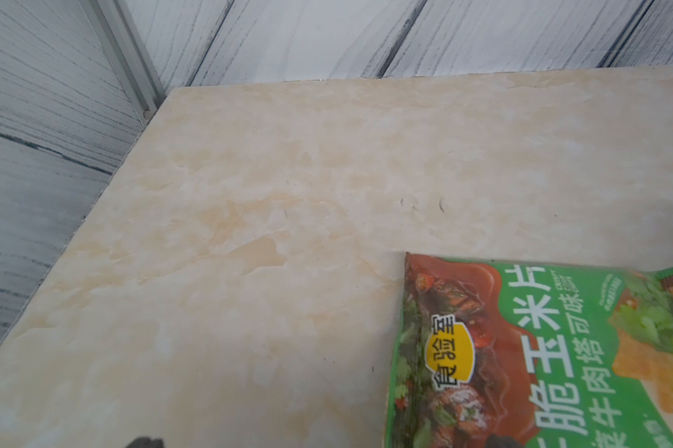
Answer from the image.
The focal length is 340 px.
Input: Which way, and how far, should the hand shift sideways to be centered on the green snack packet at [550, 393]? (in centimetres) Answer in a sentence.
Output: Compared with the fingertips, the green snack packet at [550, 393] sits off to the side by 9 centimetres to the right.
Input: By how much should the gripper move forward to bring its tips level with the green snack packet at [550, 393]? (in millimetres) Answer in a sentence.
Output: The forward offset of the green snack packet at [550, 393] from the gripper's fingertips along the gripper's pointing direction is 28 millimetres.
